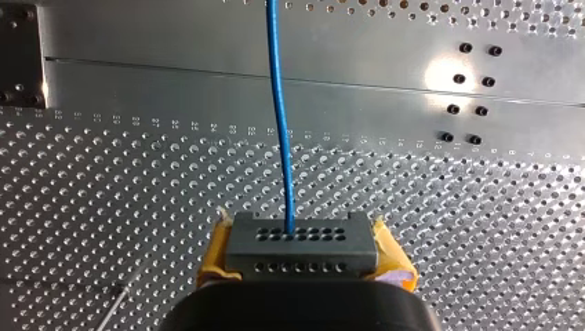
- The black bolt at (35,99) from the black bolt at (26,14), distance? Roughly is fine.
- The distance separating the black bolt at (35,99) and the black bolt at (26,14) is roughly 81 mm.
